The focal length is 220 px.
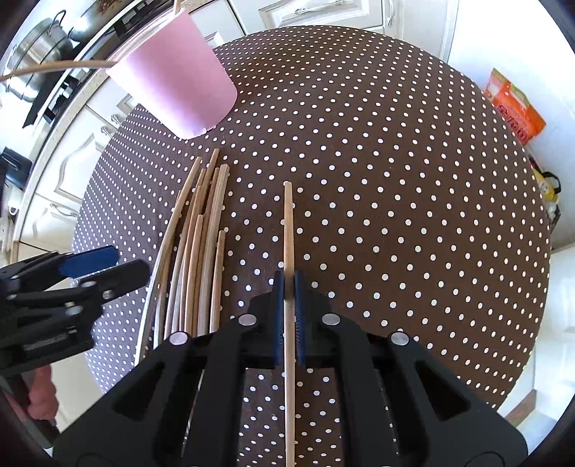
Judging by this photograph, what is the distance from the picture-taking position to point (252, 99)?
0.613 feet

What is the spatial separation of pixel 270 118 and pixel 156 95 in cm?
9.9

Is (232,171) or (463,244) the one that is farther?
(232,171)

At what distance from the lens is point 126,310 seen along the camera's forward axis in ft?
0.53

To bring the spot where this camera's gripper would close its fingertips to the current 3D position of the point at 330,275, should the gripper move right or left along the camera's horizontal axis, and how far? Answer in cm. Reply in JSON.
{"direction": "right", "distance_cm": 2.4}

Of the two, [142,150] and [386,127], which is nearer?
[386,127]

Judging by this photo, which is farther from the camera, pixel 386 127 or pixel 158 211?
pixel 158 211

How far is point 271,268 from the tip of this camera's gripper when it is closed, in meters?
0.02

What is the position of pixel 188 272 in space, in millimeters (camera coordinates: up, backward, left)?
(-36, -143, 71)

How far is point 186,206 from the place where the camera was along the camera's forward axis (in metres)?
0.17

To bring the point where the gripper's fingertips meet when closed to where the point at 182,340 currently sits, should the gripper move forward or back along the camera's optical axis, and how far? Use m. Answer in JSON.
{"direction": "back", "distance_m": 0.066}

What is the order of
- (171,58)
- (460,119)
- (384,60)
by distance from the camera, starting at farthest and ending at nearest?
(384,60) > (460,119) > (171,58)

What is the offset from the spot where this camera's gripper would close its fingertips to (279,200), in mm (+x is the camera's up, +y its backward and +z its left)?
(51, -21, 7)

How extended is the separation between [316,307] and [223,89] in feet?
0.61

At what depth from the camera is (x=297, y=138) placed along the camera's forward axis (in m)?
0.16

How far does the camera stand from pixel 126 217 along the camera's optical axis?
7.53 inches

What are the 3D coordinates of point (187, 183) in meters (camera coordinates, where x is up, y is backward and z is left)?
(0.032, -0.168, 0.084)

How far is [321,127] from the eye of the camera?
0.16 m

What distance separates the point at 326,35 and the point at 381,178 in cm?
21.1

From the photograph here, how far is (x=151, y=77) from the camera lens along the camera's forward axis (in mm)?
111

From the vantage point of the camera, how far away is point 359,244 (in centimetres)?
12.9

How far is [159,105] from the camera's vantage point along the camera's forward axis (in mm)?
140

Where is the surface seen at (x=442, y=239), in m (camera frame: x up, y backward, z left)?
(-0.011, -0.116, -0.098)

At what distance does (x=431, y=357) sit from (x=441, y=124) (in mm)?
168

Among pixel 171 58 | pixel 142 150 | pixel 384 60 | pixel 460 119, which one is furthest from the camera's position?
pixel 142 150

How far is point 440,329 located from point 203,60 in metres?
0.25

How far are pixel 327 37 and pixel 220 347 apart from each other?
30.6 centimetres
